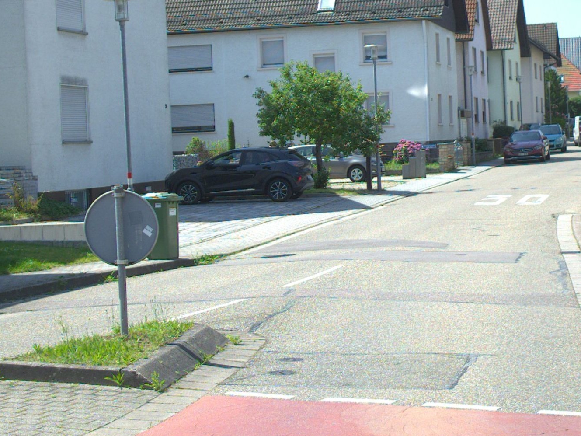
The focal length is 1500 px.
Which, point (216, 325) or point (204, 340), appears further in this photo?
point (216, 325)

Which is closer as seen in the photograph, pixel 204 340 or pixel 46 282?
pixel 204 340

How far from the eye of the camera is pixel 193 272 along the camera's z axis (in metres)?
22.8

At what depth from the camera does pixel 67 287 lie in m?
20.5

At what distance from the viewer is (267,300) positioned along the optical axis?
55.1ft

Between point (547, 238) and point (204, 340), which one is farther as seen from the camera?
point (547, 238)

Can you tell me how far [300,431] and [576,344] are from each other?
14.9 feet

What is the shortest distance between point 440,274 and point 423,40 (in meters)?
48.5

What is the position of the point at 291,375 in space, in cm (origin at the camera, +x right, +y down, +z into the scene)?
(1, 119, 1148)

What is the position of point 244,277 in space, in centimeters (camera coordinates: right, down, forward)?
(-63, 82, 2071)

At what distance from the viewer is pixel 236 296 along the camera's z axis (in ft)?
57.4

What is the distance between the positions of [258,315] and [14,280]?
7160 mm

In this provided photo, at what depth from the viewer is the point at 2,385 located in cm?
1079

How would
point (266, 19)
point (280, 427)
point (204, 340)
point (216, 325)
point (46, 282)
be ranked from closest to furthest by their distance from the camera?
point (280, 427) → point (204, 340) → point (216, 325) → point (46, 282) → point (266, 19)

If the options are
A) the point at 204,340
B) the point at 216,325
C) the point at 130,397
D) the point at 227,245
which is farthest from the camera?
the point at 227,245

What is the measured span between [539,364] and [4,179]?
23.5m

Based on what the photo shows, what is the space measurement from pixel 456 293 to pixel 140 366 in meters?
7.08

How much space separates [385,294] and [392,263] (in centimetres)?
416

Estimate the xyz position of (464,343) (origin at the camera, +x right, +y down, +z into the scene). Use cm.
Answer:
(152, 109, 1303)

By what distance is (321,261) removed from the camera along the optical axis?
22.6m

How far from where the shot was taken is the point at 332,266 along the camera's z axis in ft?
70.8

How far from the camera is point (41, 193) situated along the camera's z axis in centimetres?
3515

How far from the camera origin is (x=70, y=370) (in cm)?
1068
